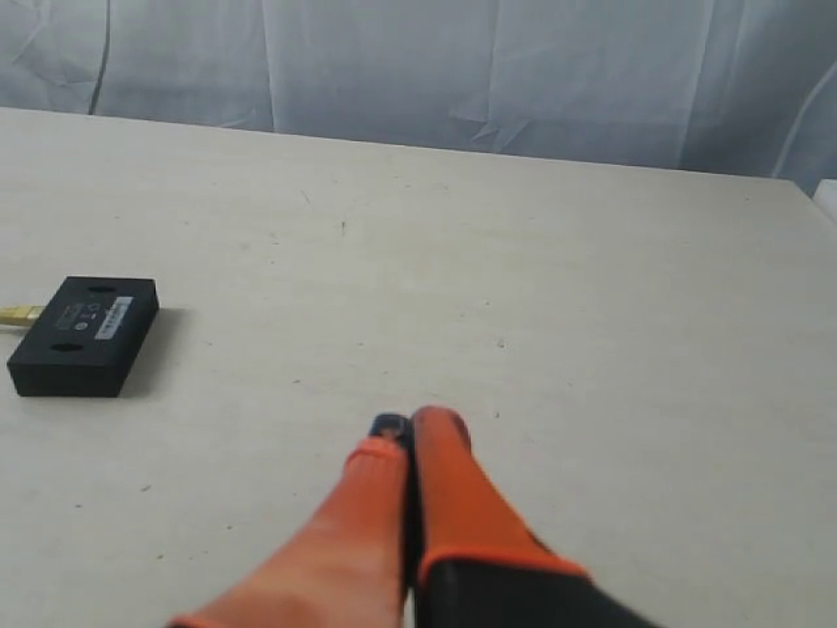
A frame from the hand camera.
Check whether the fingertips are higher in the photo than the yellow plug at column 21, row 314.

no

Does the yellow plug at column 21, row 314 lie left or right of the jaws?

left

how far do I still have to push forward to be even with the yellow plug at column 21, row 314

255 mm

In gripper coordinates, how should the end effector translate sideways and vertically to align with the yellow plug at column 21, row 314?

230 mm left, then 77 mm down

